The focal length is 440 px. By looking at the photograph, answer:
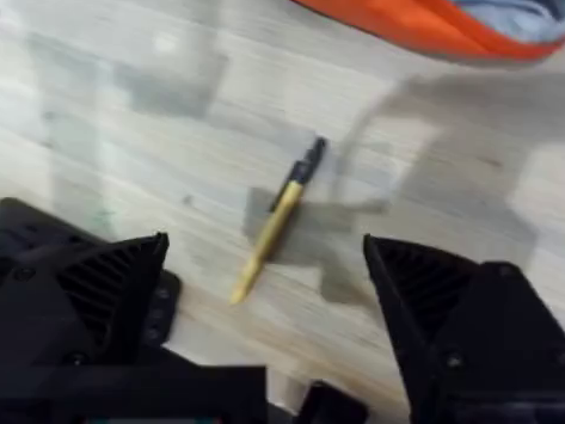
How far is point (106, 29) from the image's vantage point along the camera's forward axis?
1.120ft

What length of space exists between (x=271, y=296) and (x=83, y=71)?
243 millimetres

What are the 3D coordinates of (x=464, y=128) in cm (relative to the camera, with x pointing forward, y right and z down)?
(27.7, 11.3, -5.2)

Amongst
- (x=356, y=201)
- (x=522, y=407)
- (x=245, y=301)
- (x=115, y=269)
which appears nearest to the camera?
(x=522, y=407)

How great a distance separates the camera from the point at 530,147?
0.880ft

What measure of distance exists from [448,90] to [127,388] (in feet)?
0.834

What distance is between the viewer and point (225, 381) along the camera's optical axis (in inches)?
3.82

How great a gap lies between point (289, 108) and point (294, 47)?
41 mm

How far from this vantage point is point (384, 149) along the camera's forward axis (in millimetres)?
294

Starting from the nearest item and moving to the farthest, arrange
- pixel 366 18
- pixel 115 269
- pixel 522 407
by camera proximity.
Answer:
pixel 522 407 < pixel 115 269 < pixel 366 18

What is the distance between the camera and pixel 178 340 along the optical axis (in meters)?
0.379

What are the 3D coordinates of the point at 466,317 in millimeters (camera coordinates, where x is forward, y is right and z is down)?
(125, 51, 29)

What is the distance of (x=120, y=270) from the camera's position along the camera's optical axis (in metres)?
0.150

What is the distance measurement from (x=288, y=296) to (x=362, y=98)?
15.6cm

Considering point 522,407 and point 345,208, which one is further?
point 345,208

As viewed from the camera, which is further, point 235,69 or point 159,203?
point 159,203

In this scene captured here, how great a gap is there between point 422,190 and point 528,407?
7.93 inches

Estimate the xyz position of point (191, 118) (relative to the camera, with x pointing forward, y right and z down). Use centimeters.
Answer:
(33.2, -7.0, -7.2)

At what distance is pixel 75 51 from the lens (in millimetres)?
354

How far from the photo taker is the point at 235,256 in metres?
0.344

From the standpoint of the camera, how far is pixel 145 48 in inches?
13.14

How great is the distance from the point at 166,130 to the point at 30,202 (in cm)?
16.5

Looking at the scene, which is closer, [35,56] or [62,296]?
[62,296]
